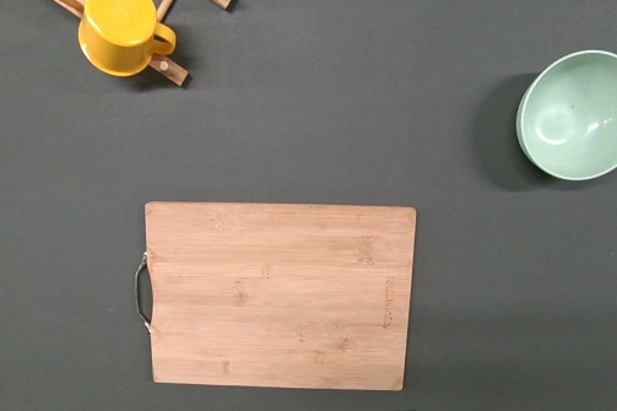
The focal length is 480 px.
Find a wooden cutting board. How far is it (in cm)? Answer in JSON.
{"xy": [276, 295], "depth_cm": 60.3}
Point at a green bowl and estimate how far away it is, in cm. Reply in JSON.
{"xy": [584, 109], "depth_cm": 54.4}
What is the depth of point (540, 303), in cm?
60.5
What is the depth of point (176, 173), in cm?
58.6
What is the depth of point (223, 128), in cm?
57.3
